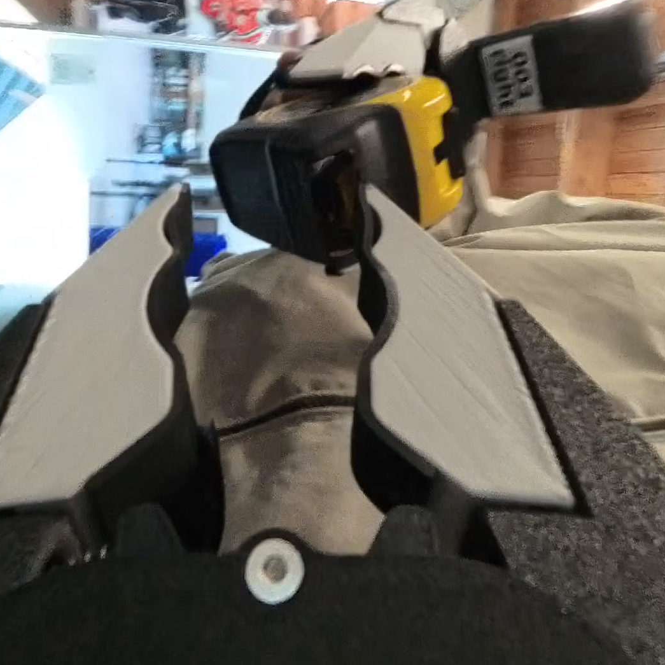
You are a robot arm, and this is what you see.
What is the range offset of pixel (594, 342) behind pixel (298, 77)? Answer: It's 183 mm deeper.
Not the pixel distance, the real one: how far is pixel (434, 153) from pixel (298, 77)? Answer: About 53 mm.
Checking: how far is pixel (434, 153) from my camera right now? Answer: Somewhere near 166 mm.
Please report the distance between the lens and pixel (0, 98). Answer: 226 mm, roughly.
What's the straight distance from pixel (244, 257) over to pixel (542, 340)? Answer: Somewhere around 301 mm.
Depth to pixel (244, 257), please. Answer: It's about 367 mm away.
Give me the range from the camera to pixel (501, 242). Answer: Depth: 389 mm.
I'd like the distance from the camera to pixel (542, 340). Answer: Depth: 90 mm.
